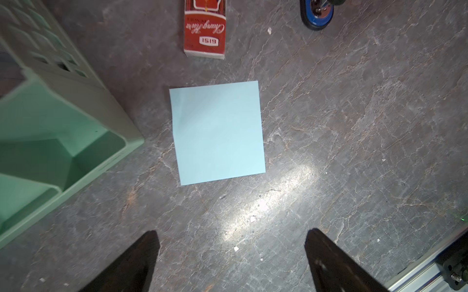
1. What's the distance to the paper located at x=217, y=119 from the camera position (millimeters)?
~218mm
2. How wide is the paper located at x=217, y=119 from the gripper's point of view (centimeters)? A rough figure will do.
~12cm
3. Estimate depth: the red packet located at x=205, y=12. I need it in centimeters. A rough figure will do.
~19cm
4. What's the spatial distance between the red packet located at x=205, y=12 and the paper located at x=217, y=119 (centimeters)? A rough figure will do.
~11cm
